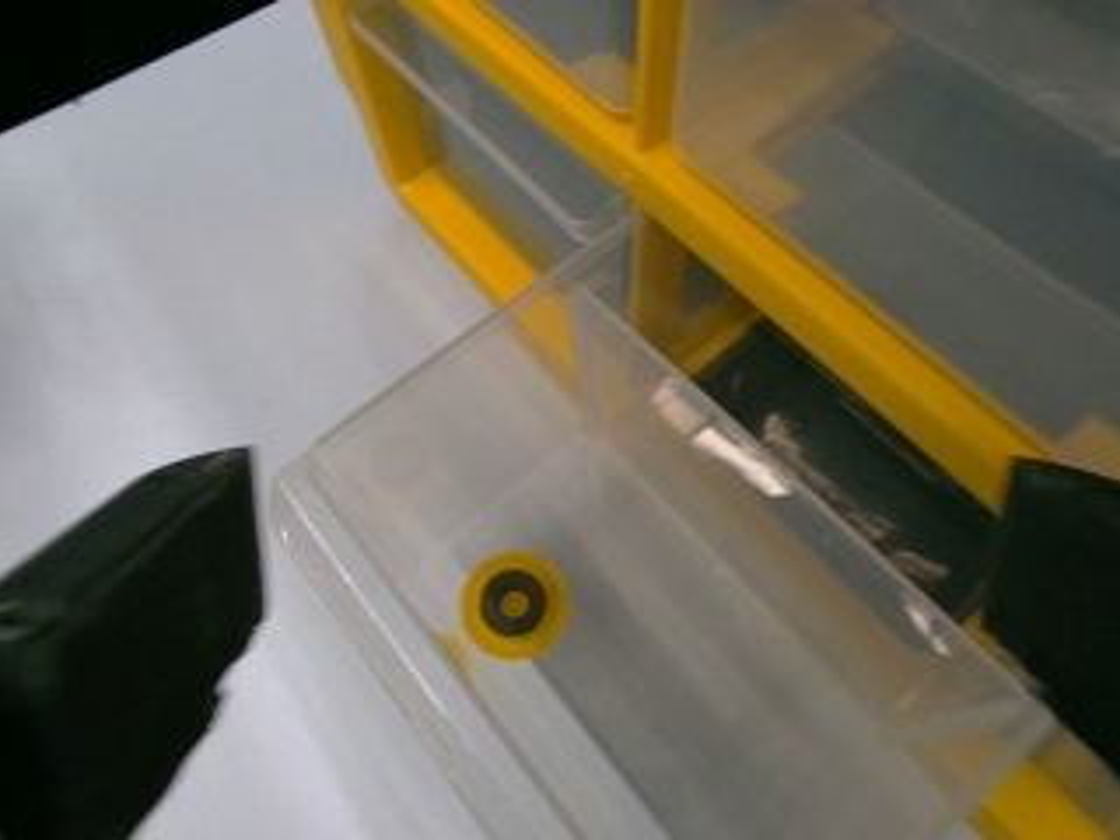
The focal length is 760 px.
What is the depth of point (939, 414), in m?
0.126
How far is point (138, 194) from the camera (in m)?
0.330
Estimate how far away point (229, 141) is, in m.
0.340
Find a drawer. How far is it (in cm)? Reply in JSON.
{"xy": [666, 663], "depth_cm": 22.4}
